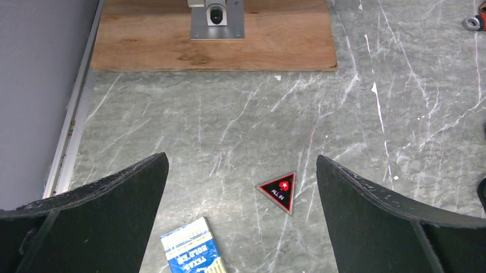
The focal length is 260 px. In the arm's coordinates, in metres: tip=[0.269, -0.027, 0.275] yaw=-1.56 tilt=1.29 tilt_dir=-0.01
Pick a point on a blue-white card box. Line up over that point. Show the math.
Blue-white card box: at (192, 252)
Spot straight below the gripper: (236, 210)
Error right in the picture ≈ -0.058 m
Error up in the picture ≈ -0.057 m
Picture right, in the arm's axes = (cos(yaw), sin(yaw)) = (cos(-1.56), sin(-1.56)) = (0.011, -1.000)
Picture up, in the arm's axes = (-sin(yaw), cos(yaw)) = (1.000, 0.011)
Move = error right × picture right + error up × picture up = -0.058 × (0.011, -1.000) + (-0.057) × (1.000, 0.011) = (-0.058, 0.057) m
Goal = tip + move = (0.269, -0.027) + (-0.058, 0.057) = (0.211, 0.030) m
Distance to move = √((-0.058)² + 0.057²) = 0.081 m
Lined up already (within 0.02 m)? 0.081 ≥ 0.02, so no
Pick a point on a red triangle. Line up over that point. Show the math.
Red triangle: at (278, 190)
Spot straight below the gripper: (236, 210)
Error right in the picture ≈ 0.064 m
Error up in the picture ≈ 0.029 m
Picture right, in the arm's axes = (cos(yaw), sin(yaw)) = (cos(-1.56), sin(-1.56)) = (0.011, -1.000)
Picture up, in the arm's axes = (-sin(yaw), cos(yaw)) = (1.000, 0.011)
Move = error right × picture right + error up × picture up = 0.064 × (0.011, -1.000) + 0.029 × (1.000, 0.011) = (0.030, -0.064) m
Goal = tip + move = (0.269, -0.027) + (0.030, -0.064) = (0.299, -0.091) m
Distance to move = √(0.030² + (-0.064)²) = 0.071 m
Lined up already (within 0.02 m)? 0.071 ≥ 0.02, so no
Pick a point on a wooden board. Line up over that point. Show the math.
Wooden board: at (213, 55)
Spot straight below the gripper: (236, 210)
Error right in the picture ≈ -0.049 m
Error up in the picture ≈ 0.266 m
Picture right, in the arm's axes = (cos(yaw), sin(yaw)) = (cos(-1.56), sin(-1.56)) = (0.011, -1.000)
Picture up, in the arm's axes = (-sin(yaw), cos(yaw)) = (1.000, 0.011)
Move = error right × picture right + error up × picture up = -0.049 × (0.011, -1.000) + 0.266 × (1.000, 0.011) = (0.265, 0.052) m
Goal = tip + move = (0.269, -0.027) + (0.265, 0.052) = (0.534, 0.025) m
Distance to move = √(0.265² + 0.052²) = 0.270 m
Lined up already (within 0.02 m)? 0.270 ≥ 0.02, so no
